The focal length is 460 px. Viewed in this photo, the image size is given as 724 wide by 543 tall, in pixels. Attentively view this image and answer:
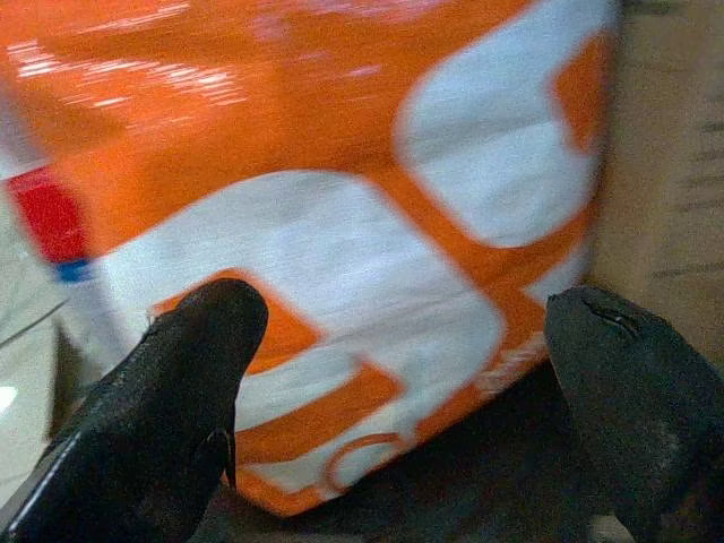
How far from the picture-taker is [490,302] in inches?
10.40

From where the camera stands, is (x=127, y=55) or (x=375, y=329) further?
(x=375, y=329)

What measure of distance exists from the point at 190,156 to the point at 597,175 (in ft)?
0.757

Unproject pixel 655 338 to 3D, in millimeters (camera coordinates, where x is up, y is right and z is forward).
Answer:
(-10, 45, 71)

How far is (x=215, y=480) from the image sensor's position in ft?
0.246

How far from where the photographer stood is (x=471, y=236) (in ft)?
0.767

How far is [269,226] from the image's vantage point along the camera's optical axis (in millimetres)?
198

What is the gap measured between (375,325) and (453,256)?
0.175ft

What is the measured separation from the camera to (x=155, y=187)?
7.31 inches

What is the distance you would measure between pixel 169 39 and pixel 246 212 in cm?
6.9

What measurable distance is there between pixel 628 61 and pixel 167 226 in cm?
25.4

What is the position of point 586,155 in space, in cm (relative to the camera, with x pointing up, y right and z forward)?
(6.3, 11.9, 24.4)

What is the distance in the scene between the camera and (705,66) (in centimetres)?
21.3

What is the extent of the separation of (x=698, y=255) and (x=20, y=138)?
0.362 m

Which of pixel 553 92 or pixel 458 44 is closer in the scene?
pixel 458 44

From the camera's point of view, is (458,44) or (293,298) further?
(293,298)

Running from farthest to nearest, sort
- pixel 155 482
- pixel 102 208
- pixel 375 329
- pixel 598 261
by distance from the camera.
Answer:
pixel 598 261, pixel 375 329, pixel 102 208, pixel 155 482

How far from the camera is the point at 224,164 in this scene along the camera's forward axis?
183mm

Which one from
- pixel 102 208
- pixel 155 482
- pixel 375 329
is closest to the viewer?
pixel 155 482

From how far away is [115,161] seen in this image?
0.184 meters

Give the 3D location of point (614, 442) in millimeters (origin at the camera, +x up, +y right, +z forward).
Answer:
(-27, 40, 73)

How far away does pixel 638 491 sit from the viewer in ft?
0.220
